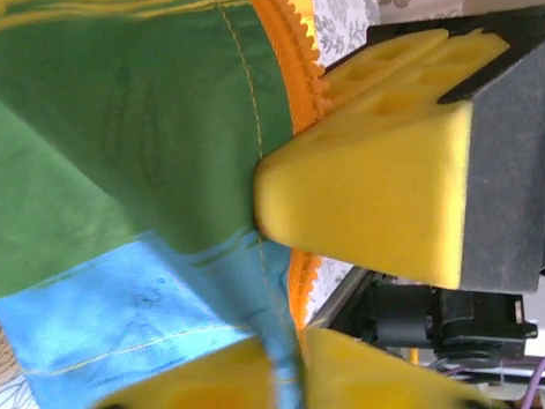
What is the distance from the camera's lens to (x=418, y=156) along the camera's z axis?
74 mm

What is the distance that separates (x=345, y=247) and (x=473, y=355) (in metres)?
0.356

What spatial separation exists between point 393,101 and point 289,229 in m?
0.031

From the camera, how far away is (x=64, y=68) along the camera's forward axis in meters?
0.080

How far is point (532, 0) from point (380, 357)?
675mm

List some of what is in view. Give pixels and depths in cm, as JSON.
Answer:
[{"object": "fabric", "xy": [286, 372], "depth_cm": 7.9}, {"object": "orange zipper", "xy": [278, 27], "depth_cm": 8.4}]

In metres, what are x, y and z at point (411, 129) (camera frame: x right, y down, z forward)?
(0.023, -0.012, 0.073)

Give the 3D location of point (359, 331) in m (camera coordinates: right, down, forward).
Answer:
(0.083, 0.119, 0.428)

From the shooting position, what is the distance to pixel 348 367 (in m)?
0.074

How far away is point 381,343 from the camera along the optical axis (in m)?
0.437

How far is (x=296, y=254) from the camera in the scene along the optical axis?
89 millimetres

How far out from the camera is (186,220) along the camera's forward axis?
81 mm

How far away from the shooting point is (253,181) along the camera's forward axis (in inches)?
3.19

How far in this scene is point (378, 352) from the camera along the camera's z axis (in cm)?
8.0

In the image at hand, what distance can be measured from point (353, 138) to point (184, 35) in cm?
3.5
